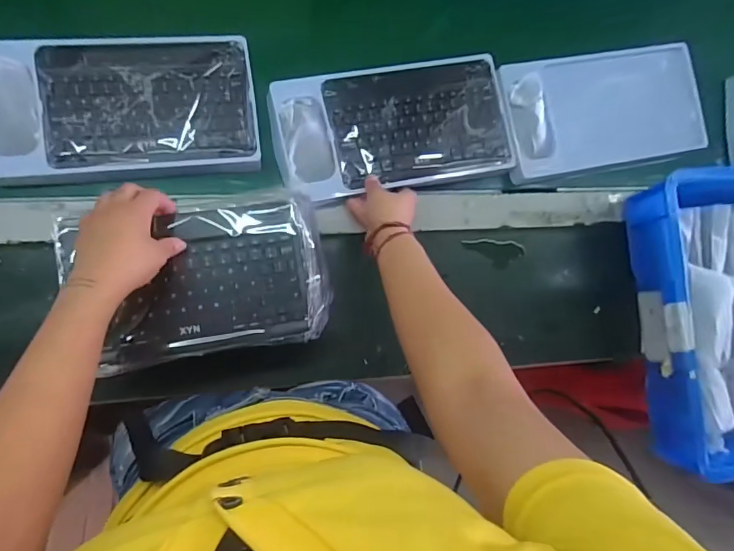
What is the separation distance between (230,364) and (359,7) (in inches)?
27.69

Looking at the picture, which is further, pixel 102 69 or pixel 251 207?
pixel 102 69

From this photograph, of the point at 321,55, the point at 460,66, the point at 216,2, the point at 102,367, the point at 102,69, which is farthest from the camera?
the point at 321,55

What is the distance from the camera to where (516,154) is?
0.696 meters

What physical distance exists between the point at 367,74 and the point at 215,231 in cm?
32.0

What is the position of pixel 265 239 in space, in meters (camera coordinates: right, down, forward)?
(-0.114, -0.039, 0.521)

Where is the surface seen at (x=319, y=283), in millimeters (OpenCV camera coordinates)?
(-55, 10, 537)

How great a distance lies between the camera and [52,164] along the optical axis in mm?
558

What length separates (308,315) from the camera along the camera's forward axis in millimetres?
527

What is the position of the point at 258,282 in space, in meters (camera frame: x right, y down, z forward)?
(-0.121, 0.008, 0.516)

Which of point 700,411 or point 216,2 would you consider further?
point 216,2

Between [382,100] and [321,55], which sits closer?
[382,100]

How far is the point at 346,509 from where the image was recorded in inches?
7.89

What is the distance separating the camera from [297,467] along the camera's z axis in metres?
0.253

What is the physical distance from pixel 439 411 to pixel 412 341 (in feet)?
0.258

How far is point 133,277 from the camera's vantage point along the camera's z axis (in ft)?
1.323

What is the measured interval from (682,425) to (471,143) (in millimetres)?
485

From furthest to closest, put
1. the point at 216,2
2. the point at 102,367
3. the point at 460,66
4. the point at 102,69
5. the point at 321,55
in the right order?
the point at 321,55
the point at 216,2
the point at 460,66
the point at 102,69
the point at 102,367

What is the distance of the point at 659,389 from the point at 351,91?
60.6cm

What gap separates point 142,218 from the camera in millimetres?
440

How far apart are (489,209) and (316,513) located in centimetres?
58.3

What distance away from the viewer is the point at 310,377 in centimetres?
81.7

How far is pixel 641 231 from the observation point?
0.714 m
